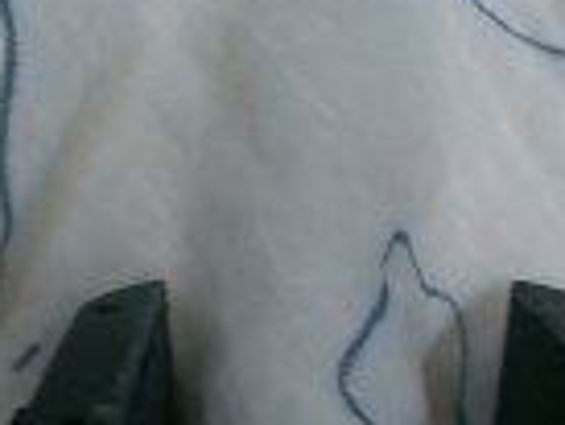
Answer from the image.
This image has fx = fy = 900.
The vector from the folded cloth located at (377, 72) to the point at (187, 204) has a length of 0.026 metres.
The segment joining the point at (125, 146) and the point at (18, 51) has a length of 0.017 metres.
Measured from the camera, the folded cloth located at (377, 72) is 0.102 metres away.
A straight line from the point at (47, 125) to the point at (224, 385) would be 0.036 metres long.
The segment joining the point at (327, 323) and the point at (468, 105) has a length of 0.030 metres.
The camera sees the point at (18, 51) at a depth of 0.104 metres.
